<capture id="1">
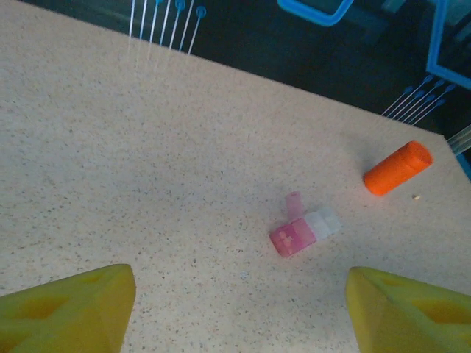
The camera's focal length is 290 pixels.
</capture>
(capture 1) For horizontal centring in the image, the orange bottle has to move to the left.
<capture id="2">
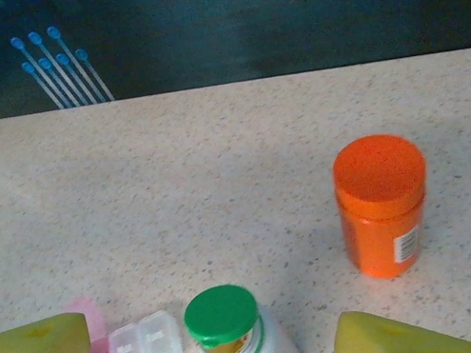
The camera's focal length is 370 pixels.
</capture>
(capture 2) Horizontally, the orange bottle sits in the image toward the right.
